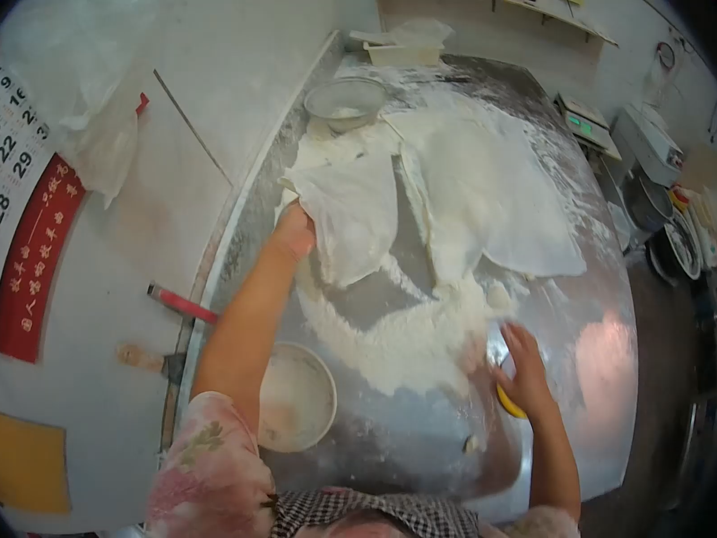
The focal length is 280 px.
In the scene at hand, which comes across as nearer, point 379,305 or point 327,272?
point 327,272

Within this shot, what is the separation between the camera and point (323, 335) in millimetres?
540

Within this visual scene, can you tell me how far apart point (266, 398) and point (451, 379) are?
13.53 inches

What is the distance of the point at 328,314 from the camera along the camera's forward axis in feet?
1.821

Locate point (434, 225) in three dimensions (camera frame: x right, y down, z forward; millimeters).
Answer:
(170, -97, 599)

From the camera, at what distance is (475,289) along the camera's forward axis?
52.4 centimetres

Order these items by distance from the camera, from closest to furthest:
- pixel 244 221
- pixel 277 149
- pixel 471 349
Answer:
pixel 471 349, pixel 244 221, pixel 277 149

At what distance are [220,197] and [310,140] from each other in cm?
40.0

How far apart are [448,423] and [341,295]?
1.089 ft

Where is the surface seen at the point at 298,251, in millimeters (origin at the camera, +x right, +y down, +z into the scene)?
(-89, -26, 402)

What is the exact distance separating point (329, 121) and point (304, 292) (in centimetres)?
54.7

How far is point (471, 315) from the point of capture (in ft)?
1.647

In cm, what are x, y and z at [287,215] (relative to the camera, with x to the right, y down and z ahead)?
(-10.3, -7.8, 38.8)

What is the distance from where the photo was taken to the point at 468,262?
541 mm

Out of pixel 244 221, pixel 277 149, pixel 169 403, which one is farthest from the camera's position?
pixel 277 149

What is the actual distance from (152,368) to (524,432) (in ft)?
2.173

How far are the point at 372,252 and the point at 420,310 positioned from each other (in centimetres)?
14.6

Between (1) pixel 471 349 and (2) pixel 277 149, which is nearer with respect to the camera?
(1) pixel 471 349

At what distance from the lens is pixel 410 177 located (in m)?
0.671

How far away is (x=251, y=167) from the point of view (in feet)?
1.838

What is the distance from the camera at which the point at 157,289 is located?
10.99 inches

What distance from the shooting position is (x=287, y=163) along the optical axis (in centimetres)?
69.6

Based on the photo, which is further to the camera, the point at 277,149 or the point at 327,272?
the point at 277,149
